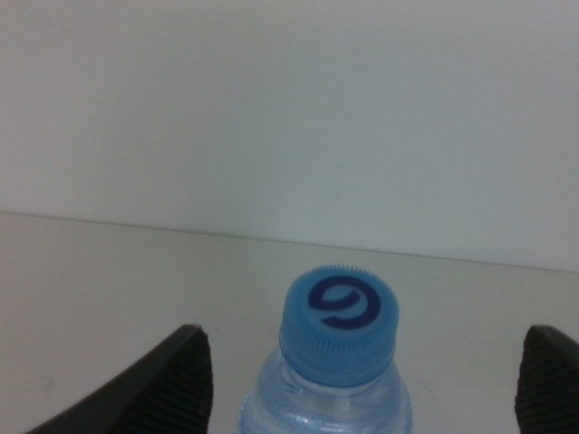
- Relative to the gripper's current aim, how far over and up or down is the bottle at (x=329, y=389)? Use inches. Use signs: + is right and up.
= (-0.4, -0.8)
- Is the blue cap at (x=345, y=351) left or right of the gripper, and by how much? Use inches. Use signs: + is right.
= -0.2
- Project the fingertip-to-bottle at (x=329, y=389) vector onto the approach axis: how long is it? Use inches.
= 0.6
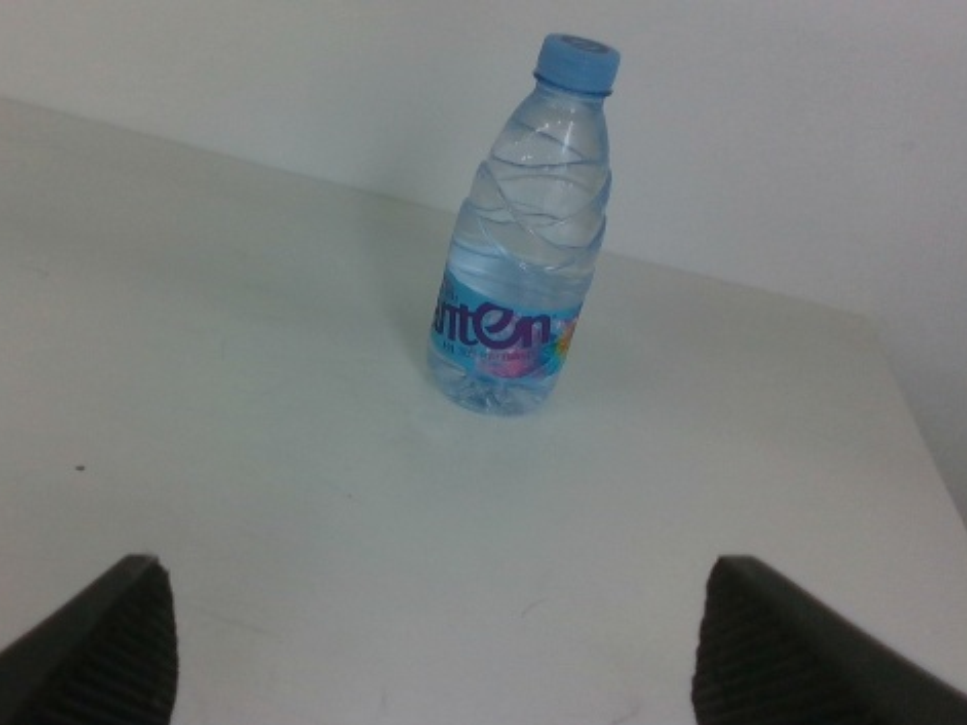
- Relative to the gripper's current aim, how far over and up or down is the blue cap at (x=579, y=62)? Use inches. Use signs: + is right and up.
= (2.5, 2.3)
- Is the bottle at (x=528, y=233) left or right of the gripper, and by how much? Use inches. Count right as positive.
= 1.9
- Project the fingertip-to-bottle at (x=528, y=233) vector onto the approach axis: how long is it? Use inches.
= 10.9
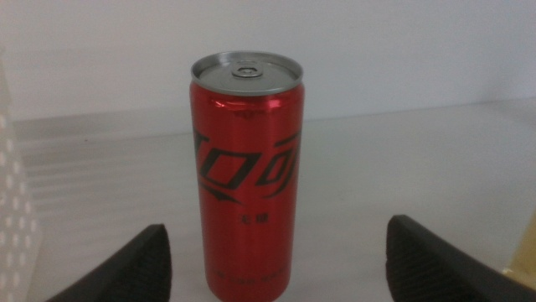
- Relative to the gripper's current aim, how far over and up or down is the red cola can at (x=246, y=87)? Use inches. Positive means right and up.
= (-0.5, 1.5)
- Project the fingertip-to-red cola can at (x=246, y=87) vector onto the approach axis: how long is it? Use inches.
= 2.7
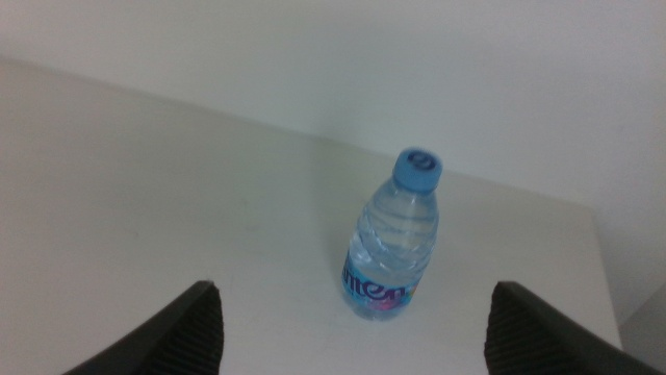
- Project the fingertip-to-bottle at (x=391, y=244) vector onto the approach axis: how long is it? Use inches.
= 7.9
